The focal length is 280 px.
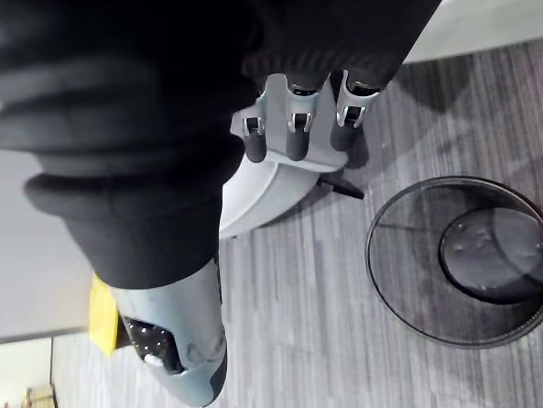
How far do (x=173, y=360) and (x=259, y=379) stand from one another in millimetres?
1069

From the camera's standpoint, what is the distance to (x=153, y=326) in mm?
63

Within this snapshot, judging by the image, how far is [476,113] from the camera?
572 mm

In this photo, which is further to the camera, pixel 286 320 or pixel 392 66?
pixel 286 320

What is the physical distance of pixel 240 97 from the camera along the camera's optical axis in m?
0.056

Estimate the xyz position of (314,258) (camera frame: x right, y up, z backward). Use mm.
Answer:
(129, -162, -830)

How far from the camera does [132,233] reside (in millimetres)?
51

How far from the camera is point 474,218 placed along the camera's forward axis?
55.1cm

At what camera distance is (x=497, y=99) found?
21.59 inches

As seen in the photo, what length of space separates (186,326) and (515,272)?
2.052ft

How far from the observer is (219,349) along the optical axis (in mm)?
77

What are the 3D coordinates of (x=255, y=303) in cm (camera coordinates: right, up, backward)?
(-5.8, -37.4, -101.8)

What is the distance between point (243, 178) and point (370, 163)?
0.367 metres

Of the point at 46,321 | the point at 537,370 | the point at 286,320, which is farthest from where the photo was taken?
the point at 46,321

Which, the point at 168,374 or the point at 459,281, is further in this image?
the point at 459,281

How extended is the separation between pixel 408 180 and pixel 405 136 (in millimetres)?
104

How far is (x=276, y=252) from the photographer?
37.64 inches

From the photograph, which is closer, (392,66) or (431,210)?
(392,66)

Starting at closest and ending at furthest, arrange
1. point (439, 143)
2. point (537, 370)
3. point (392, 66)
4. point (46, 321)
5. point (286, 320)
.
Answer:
point (392, 66) < point (537, 370) < point (439, 143) < point (286, 320) < point (46, 321)

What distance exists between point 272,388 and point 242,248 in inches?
19.90

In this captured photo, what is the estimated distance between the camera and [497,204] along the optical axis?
0.525m

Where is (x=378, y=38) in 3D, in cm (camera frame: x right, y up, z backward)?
(2.4, 3.7, -6.5)

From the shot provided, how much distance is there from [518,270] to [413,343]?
0.830ft
